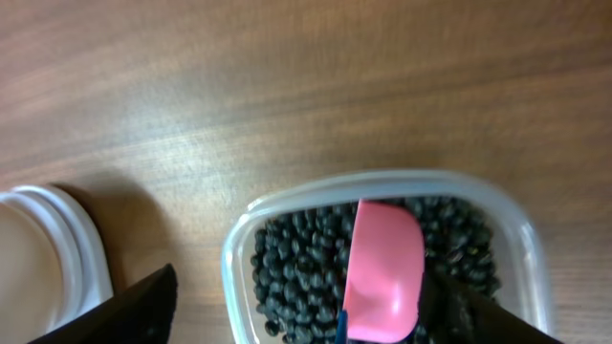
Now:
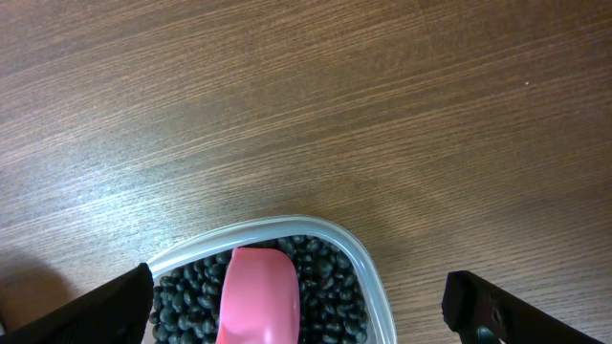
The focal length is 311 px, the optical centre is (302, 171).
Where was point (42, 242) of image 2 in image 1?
[140, 168]
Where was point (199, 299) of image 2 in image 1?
[308, 249]
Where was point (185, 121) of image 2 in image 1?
[297, 55]
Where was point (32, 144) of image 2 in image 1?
[138, 69]
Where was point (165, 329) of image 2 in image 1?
[268, 273]
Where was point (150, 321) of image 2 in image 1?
[251, 262]
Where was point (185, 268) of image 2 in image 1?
[295, 216]
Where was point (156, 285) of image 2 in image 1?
[260, 227]
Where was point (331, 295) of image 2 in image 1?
[457, 272]
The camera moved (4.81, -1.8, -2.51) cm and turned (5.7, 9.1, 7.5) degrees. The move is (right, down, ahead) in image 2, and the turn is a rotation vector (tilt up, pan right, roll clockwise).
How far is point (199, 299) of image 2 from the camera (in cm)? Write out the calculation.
Same point in image 1: (308, 249)
Lens distortion: small
Corrected for the turn = (308, 249) rotated by (-5.7, -9.1, -7.5) degrees = (271, 285)
Shift in x = 271 - 199 = 72 px
Pixels from centre = 271 - 302 = -31 px
Depth = (focal length × move right - pixels from centre × move ahead) / shift = (311 × 4.81 - (-31) × (-2.51)) / 72 = (1495.91 - 77.81) / 72 = 1418.1 / 72 = 19.7 cm
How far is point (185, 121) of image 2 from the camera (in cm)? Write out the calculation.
Same point in image 1: (297, 55)
Lens distortion: small
Corrected for the turn = (297, 55) rotated by (-5.7, -9.1, -7.5) degrees = (235, 92)
Shift in x = 235 - 185 = 50 px
Pixels from centre = 235 - 302 = -67 px
Depth = (focal length × move right - pixels from centre × move ahead) / shift = (311 × 4.81 - (-67) × (-2.51)) / 50 = (1495.91 - 168.17) / 50 = 1327.74 / 50 = 26.6 cm
